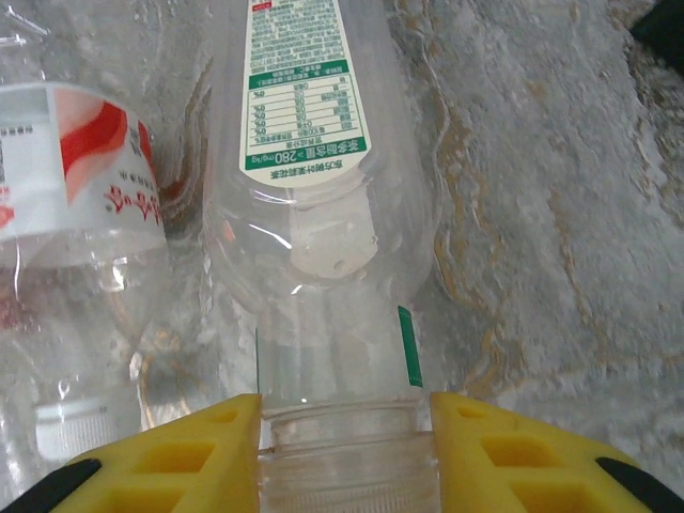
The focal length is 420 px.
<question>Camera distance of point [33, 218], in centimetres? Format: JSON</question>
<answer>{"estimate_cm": 12.6}</answer>
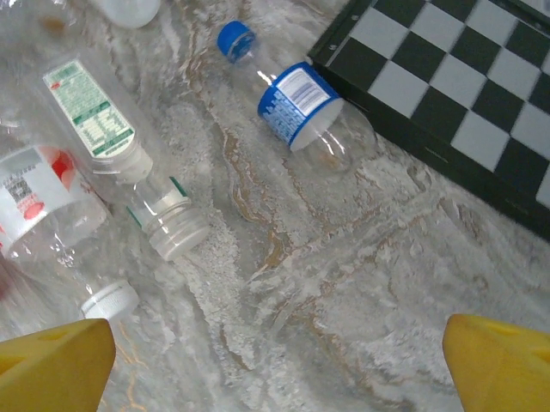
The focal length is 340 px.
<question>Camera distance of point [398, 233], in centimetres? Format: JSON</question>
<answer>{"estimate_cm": 28.8}</answer>
